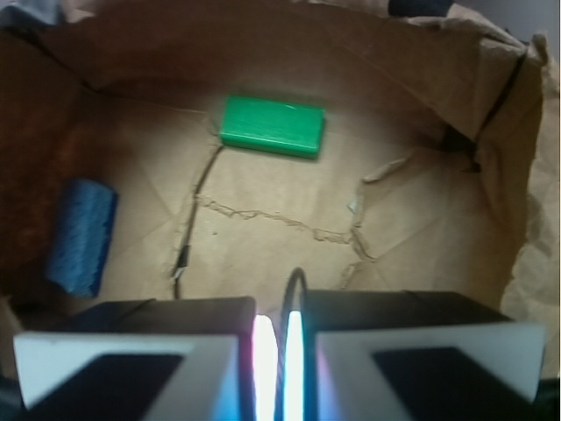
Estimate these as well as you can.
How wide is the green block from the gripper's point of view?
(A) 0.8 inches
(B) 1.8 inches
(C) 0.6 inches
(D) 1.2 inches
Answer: (D) 1.2 inches
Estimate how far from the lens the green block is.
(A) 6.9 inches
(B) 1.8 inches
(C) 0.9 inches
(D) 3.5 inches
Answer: (A) 6.9 inches
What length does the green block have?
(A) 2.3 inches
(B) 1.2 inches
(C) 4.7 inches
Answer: (A) 2.3 inches
